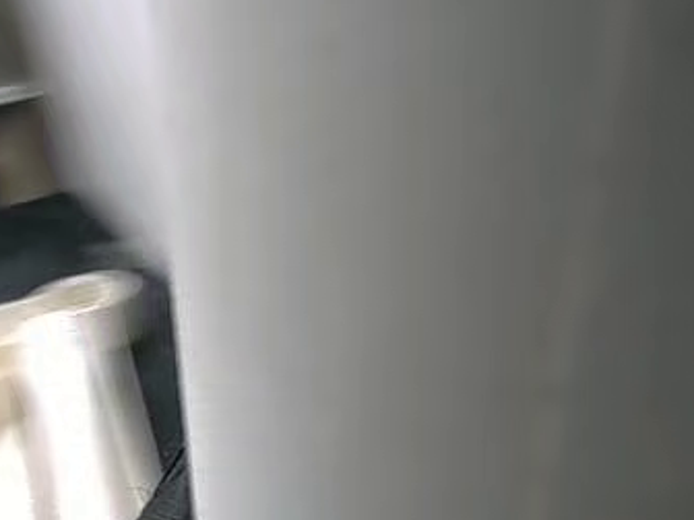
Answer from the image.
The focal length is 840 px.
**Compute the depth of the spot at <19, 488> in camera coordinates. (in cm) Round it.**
38

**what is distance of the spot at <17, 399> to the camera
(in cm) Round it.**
43

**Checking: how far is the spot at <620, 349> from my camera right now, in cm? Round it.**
5

